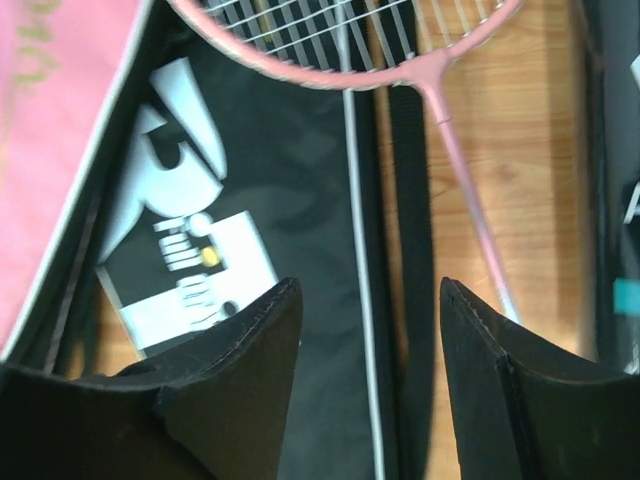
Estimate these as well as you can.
**Suppose the black strap seen at x=405, y=100 gets packed so it sits right over the pink racket seen at x=285, y=37. In the photo, does the black strap seen at x=405, y=100 move left or right?**
left

**Numbering them 1 and 2 from the left in this photo, which gets number 1, the black strap seen at x=405, y=100 or the pink racket seen at x=285, y=37?**
the pink racket

